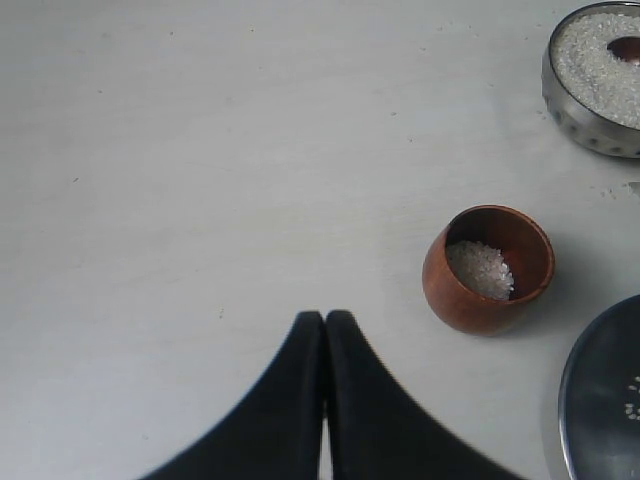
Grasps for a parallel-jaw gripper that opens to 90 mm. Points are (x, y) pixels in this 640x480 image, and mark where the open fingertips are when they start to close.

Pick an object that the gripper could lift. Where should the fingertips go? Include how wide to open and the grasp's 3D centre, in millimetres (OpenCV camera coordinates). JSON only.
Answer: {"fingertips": [[418, 258], [525, 331]], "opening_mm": 90, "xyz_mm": [112, 56, 365]}

